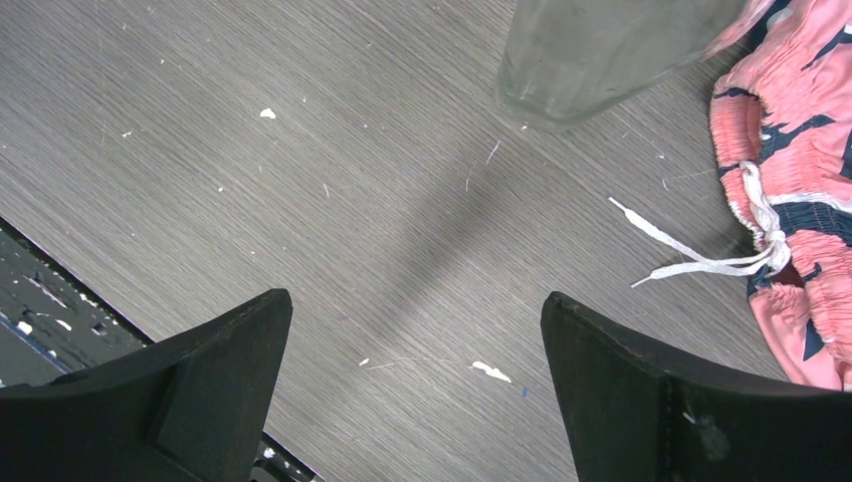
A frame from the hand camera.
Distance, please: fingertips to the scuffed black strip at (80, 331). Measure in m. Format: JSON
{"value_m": 0.320}
